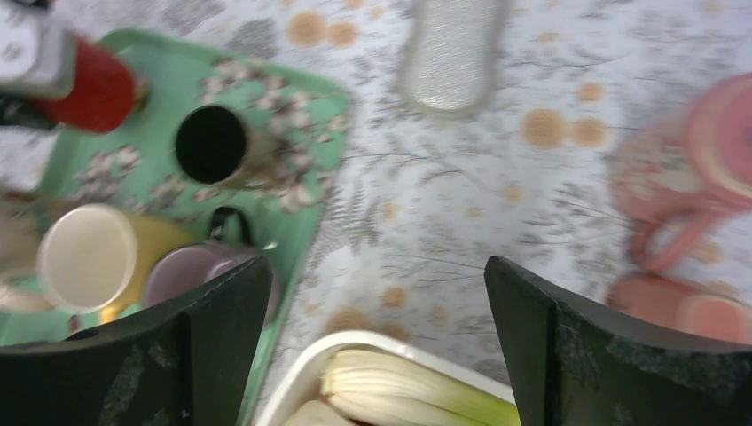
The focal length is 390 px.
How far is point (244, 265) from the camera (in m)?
0.13
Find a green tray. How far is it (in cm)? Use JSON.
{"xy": [116, 169], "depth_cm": 41.2}
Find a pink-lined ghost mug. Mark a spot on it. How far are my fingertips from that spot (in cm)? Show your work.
Where the fingertips would meet: at (377, 264), depth: about 14.9 cm
Pink-lined ghost mug: at (682, 166), depth: about 24.3 cm
Forward = object depth - fingertip depth = 24.3 - 14.9 = 9.4 cm
Right of the fingertips: about 19.5 cm
Down from the fingertips: about -5.1 cm
Total distance = sqrt(forward^2 + right^2 + down^2) = sqrt(9.4^2 + 19.5^2 + (-5.1)^2) = 22.2 cm
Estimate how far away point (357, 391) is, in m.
0.31
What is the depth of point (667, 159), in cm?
25.4
